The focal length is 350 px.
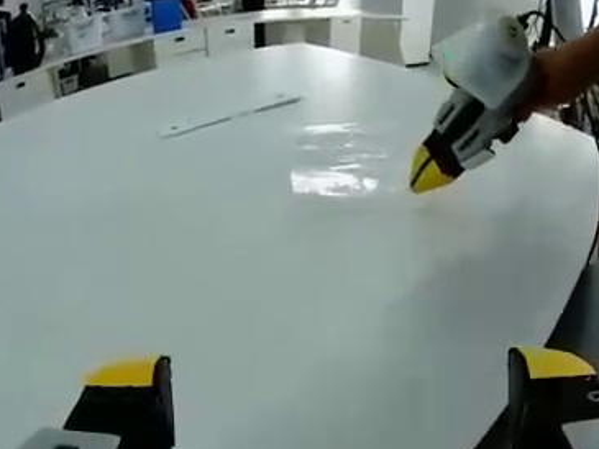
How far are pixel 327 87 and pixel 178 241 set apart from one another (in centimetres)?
55.9

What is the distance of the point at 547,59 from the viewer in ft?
0.737

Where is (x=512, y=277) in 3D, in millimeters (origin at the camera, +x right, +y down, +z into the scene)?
(199, 55, 282)

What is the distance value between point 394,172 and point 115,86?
0.905m

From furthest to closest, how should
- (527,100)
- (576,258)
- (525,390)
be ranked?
(576,258), (527,100), (525,390)

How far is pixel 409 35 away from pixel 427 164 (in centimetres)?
439.9

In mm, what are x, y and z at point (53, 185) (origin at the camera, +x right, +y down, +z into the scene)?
(-387, -49, 441)

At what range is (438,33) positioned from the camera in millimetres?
4374

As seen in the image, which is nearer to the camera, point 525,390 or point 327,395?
point 525,390

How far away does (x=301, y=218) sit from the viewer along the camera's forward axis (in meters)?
0.367

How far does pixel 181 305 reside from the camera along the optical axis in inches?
10.91

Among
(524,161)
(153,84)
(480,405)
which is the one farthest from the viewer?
(153,84)

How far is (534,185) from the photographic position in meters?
0.406

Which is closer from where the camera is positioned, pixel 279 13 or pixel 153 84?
pixel 153 84

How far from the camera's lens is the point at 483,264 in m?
0.300

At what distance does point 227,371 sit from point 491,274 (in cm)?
24.5

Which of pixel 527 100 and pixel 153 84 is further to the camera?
pixel 153 84

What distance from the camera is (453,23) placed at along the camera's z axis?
13.518 ft

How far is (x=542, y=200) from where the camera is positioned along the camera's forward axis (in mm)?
378

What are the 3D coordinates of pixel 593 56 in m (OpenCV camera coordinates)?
(0.255, -0.143, 0.195)

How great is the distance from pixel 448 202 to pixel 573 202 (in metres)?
0.201

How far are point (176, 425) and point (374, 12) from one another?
4858mm

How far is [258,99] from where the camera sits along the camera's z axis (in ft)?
2.264
